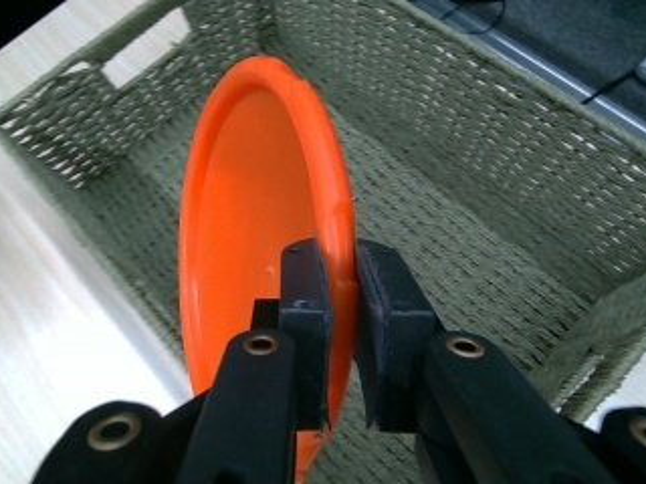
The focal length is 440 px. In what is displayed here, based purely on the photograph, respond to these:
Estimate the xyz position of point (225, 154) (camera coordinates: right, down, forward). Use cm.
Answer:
(-4.8, -4.3, 21.1)

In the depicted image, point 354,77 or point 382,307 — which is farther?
point 354,77

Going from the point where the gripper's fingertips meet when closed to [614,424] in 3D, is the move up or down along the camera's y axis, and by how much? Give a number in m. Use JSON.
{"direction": "down", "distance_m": 0.016}

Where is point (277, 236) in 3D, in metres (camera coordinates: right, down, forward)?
(-0.020, -0.002, 0.188)

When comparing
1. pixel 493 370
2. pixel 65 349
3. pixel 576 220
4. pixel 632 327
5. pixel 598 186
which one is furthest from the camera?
pixel 65 349

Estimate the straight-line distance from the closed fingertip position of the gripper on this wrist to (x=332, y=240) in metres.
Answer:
0.02

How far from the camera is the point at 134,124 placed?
0.38 m

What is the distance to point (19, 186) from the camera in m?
0.41

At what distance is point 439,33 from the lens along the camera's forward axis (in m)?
0.29

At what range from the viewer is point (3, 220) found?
1.297 feet

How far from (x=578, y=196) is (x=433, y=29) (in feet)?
0.49

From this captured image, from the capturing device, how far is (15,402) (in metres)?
0.34

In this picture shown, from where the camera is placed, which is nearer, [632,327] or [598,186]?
[632,327]

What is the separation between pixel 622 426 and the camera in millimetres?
57

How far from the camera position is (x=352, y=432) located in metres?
0.31

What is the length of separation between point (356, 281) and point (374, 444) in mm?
256

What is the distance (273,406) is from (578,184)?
30.7 centimetres

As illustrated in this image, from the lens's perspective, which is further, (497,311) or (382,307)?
(497,311)

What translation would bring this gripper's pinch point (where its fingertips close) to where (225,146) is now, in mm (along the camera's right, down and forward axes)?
(-48, -53, 96)

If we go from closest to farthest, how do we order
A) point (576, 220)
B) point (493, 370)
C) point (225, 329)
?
point (493, 370)
point (225, 329)
point (576, 220)

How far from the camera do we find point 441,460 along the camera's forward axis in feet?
0.22

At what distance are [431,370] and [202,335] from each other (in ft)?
0.59

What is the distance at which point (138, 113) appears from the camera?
376 mm

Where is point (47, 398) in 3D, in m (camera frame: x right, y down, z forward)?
(-0.222, 0.126, 0.337)

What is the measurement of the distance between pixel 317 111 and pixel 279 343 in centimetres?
6.4

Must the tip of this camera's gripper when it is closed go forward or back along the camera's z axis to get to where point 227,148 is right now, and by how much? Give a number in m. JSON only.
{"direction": "forward", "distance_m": 0.096}

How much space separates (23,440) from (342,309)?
0.37 m
